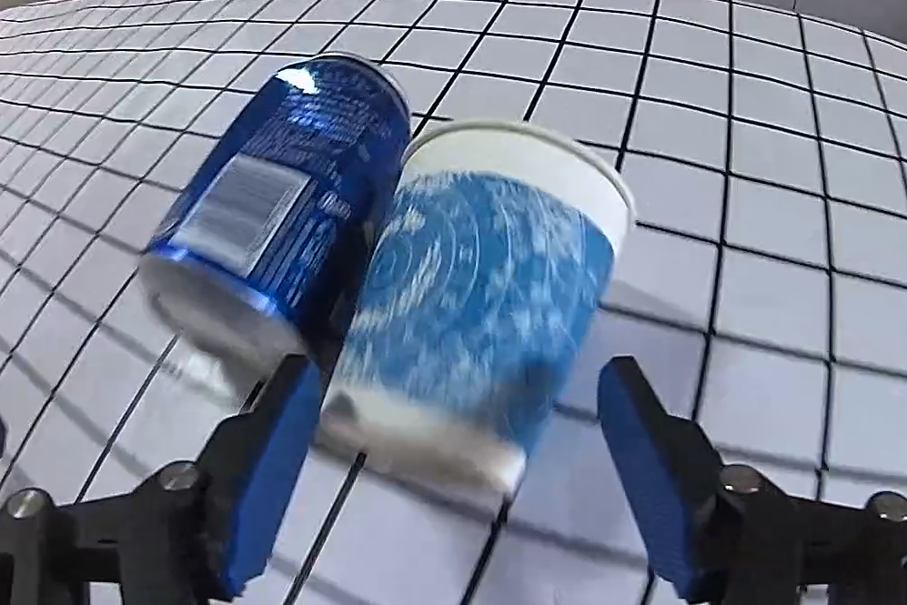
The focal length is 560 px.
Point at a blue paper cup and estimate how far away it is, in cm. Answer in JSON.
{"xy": [503, 236], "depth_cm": 12.8}
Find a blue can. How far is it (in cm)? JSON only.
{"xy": [256, 261], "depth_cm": 14.2}
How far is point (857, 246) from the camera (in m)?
0.179
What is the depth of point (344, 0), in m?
0.363
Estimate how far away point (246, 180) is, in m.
0.157
